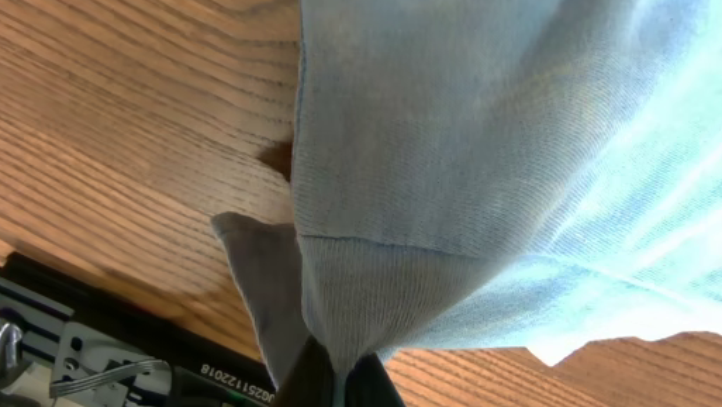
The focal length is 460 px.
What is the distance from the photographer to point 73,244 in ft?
0.82

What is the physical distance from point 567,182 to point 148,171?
0.646 ft

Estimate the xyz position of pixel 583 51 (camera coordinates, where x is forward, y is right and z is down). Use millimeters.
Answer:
(181, 87, -60)

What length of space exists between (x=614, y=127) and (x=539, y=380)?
0.15 metres

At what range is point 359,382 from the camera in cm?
7.2

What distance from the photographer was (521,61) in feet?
0.61

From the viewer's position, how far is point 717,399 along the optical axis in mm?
255

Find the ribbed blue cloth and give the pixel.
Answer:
[368, 290]

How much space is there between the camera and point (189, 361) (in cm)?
25.0

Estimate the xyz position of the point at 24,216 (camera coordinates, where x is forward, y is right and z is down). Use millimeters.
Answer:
(244, -187, 7)

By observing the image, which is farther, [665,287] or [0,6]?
[665,287]

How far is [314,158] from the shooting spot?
0.21 m

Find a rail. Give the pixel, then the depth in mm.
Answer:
(100, 334), 244 mm

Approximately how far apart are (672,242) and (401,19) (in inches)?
6.31

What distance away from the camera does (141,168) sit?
0.730ft

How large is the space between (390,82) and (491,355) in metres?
0.16

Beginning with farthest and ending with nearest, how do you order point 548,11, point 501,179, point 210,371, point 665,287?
point 210,371
point 665,287
point 501,179
point 548,11

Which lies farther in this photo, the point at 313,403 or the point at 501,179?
the point at 501,179

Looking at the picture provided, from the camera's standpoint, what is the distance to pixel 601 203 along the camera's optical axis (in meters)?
0.21
